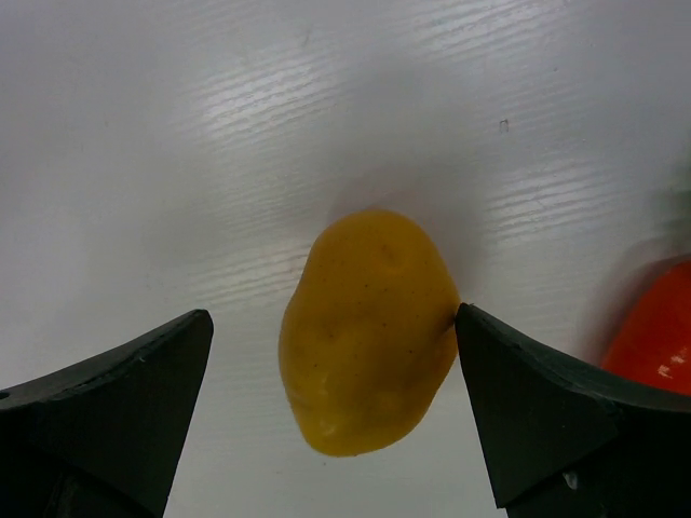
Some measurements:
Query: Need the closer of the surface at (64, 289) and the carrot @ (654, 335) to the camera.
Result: It looks like the carrot @ (654, 335) is nearer.
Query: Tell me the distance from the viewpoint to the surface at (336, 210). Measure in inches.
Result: Roughly 7.2 in from the viewpoint.
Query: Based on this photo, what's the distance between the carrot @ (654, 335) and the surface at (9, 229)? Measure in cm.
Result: Around 29.1 cm, point to point.
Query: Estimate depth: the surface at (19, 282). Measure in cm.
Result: Somewhere near 21.9 cm.
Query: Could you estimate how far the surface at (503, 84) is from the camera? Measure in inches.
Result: It's roughly 6.2 in from the lens.
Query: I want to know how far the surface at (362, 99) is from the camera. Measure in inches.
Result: About 6.5 in.
